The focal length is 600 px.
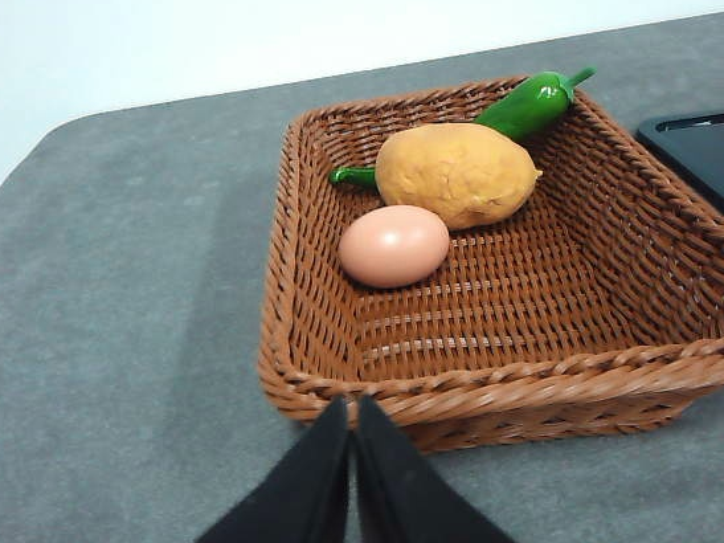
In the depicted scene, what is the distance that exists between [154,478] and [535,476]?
15.9cm

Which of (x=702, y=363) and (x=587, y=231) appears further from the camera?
(x=587, y=231)

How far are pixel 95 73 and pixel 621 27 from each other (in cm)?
61.1

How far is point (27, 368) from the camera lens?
33.0 cm

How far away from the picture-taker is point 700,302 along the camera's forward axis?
249 millimetres

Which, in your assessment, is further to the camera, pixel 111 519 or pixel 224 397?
pixel 224 397

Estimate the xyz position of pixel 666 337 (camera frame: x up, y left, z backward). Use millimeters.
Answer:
(-29, -132, -265)

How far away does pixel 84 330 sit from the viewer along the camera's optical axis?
35.3 cm

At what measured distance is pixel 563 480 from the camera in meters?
0.236

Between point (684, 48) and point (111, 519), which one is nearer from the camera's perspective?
point (111, 519)

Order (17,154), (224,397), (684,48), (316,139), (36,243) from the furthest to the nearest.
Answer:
(17,154) → (684,48) → (36,243) → (316,139) → (224,397)

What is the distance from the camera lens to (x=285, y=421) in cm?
27.7

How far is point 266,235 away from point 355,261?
126 mm

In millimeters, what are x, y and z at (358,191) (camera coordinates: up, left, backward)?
(56, 3, -421)

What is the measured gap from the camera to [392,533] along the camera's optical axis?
0.080 m

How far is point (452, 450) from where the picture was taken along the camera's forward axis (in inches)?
9.93

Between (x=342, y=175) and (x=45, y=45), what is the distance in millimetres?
444

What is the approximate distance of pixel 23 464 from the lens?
0.901 feet

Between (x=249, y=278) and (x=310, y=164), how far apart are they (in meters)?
0.084

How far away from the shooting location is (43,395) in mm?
311

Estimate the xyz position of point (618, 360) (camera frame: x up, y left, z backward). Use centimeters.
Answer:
(-2.9, -8.4, -19.9)

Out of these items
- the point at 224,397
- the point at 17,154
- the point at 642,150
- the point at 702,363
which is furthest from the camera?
the point at 17,154

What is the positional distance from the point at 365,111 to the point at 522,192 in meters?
0.143
